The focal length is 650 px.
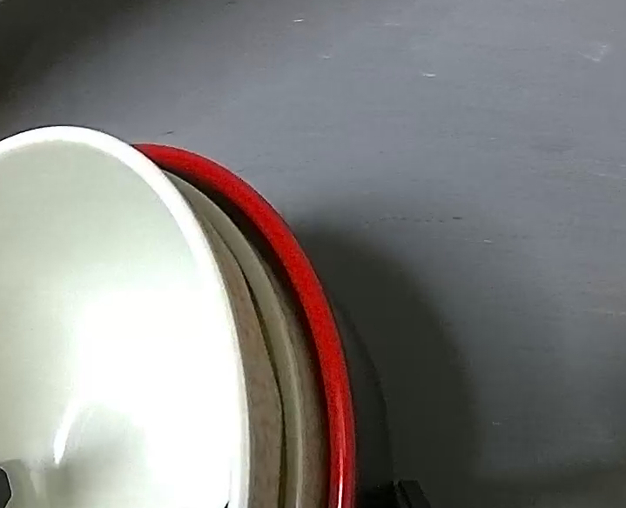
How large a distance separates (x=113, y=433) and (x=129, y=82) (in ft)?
0.788

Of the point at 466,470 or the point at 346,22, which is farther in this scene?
the point at 346,22

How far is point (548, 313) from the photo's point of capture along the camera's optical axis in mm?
198

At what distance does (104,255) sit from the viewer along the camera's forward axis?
0.504ft

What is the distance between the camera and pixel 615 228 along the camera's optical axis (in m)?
0.200

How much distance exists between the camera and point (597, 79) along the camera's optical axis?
0.750 feet

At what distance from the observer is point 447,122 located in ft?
0.811

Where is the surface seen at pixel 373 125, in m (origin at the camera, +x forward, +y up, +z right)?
(0.262, 0.053, 0.024)

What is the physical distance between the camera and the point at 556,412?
18.3 centimetres

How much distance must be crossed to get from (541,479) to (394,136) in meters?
0.144

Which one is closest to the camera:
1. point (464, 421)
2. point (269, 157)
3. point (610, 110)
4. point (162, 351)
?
point (162, 351)

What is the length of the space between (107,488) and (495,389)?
0.122m

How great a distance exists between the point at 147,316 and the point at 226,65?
19.2 cm

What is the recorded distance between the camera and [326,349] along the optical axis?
0.114 meters

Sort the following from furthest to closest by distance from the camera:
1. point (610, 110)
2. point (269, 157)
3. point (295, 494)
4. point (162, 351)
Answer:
1. point (269, 157)
2. point (610, 110)
3. point (162, 351)
4. point (295, 494)

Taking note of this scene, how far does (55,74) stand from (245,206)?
12.99 inches

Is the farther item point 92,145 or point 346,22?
point 346,22

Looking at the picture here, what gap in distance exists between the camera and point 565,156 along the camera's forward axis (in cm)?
22.0

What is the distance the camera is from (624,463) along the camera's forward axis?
0.167 metres

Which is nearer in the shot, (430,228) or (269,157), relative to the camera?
(430,228)

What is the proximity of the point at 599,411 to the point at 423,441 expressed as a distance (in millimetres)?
57

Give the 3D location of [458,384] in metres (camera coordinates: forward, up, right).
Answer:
(0.200, -0.041, 0.047)

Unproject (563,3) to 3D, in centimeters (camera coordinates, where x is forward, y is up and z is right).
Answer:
(25.1, 11.2, 10.7)
